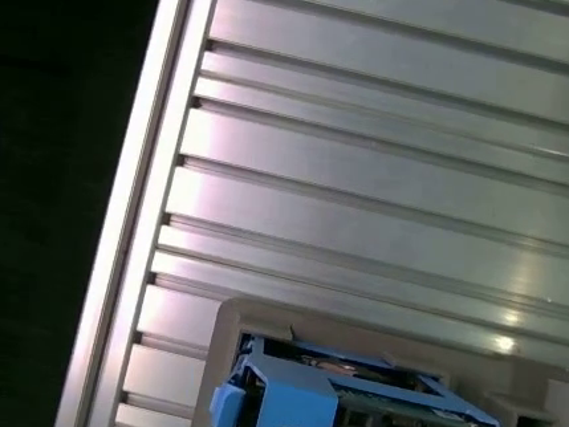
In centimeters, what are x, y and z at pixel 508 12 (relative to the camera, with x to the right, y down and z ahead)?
(15.1, -13.5, 36.2)

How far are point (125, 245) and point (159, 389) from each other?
97 mm

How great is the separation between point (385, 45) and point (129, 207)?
0.660 ft

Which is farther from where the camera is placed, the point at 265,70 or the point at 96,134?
the point at 96,134

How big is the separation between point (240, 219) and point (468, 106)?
0.557 ft

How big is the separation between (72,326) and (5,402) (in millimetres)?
222

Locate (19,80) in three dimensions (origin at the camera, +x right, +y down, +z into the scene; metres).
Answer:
(-0.597, -0.299, 1.180)

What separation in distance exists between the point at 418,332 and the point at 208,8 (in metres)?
0.255

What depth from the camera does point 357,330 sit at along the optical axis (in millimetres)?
335

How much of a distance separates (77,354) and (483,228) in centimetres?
27.9

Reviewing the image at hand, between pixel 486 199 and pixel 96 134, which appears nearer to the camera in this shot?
pixel 486 199

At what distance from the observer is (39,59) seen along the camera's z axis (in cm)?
118.6

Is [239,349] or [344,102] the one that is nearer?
[239,349]

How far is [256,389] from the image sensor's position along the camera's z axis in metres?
0.189

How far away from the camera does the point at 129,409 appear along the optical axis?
331 mm

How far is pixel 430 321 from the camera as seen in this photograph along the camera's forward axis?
342 mm

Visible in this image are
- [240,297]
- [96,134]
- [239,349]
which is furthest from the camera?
[96,134]

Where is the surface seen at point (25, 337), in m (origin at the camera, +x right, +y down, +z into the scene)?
(-0.572, 0.274, 1.128)

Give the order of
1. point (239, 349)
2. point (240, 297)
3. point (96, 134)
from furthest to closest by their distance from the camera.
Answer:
point (96, 134), point (240, 297), point (239, 349)

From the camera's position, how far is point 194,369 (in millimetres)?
334

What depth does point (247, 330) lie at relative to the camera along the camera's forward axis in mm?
299

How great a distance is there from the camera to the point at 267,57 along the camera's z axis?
356mm

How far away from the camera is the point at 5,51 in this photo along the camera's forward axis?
3.885 feet
